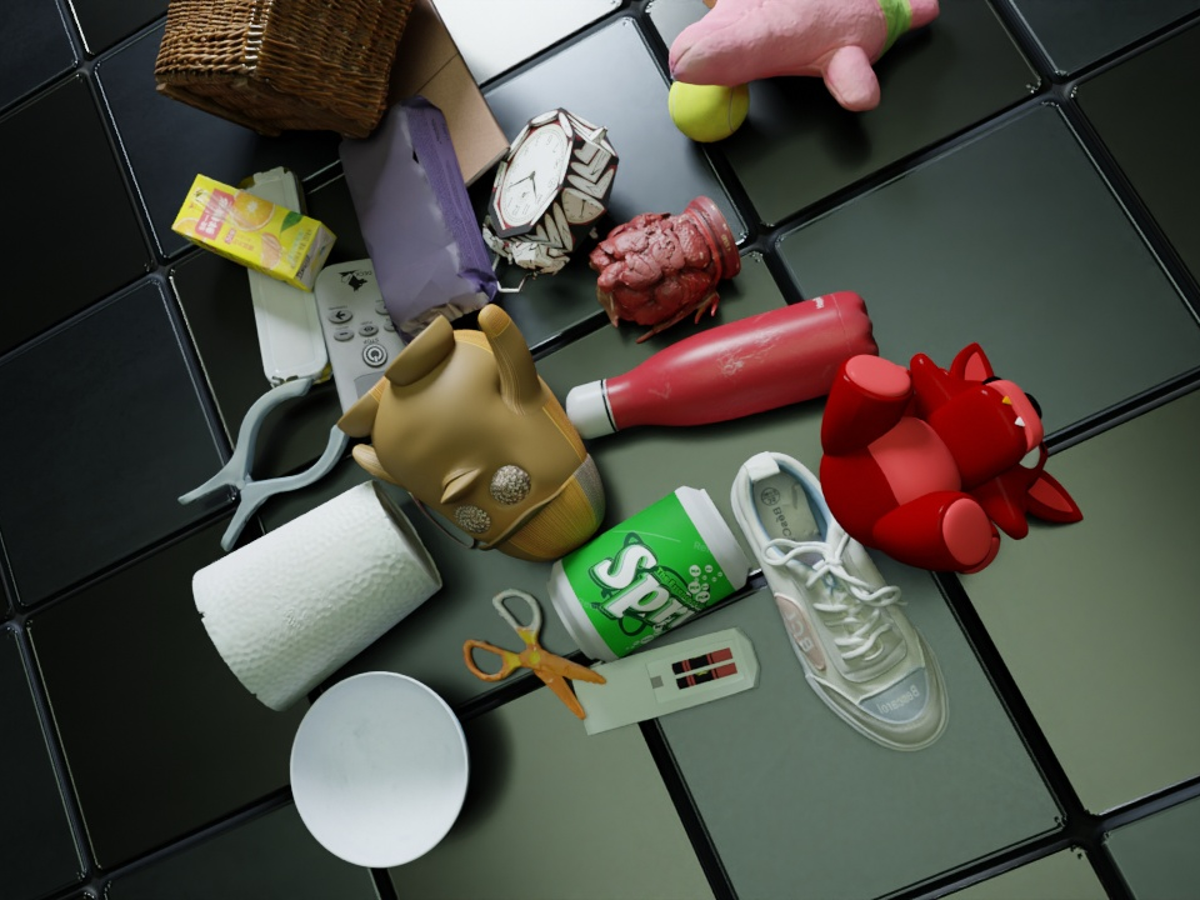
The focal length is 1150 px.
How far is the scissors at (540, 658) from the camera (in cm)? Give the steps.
Edge pixels: (463, 645), (586, 716)
Physical span across the line of sight ≈ 11.4 cm
Span in the image = √((586 − 463)² + (716 − 645)²) = 142 px
Depth = focal length × physical span / span in the image = 1150 × 11.4 / 142 = 92.3 cm
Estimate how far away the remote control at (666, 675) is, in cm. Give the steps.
Edge pixels: (581, 704), (756, 654)
Physical span across the line of sight ≈ 14.0 cm
Span in the image = √((756 − 581)² + (704 − 654)²) = 182 px
Depth = focal length × physical span / span in the image = 1150 × 14.0 / 182 = 88.5 cm
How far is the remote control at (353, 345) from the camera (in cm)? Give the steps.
Edge pixels: (336, 263), (365, 394)
Physical span across the line of sight ≈ 11.6 cm
Span in the image = √((365 − 336)² + (394 − 263)²) = 134 px
Depth = focal length × physical span / span in the image = 1150 × 11.6 / 134 = 99.6 cm
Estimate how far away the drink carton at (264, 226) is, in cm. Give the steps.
Edge pixels: (184, 199), (325, 261)
Physical span across the line of sight ≈ 13.7 cm
Span in the image = √((325 − 184)² + (261 − 199)²) = 154 px
Depth = focal length × physical span / span in the image = 1150 × 13.7 / 154 = 102.3 cm
